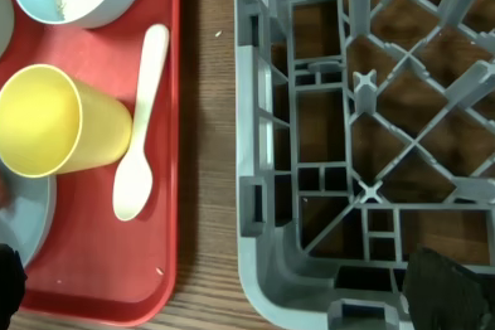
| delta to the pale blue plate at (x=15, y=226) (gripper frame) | left 177 millimetres, down 170 millimetres, forward 218 millimetres |
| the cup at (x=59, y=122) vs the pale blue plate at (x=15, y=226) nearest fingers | the cup |
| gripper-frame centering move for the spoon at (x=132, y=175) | left 63 millimetres, down 105 millimetres |
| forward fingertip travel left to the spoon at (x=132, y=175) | 202 millimetres |
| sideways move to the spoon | left 63 millimetres |
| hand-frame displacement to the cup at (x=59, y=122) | left 120 millimetres, down 66 millimetres, forward 216 millimetres |
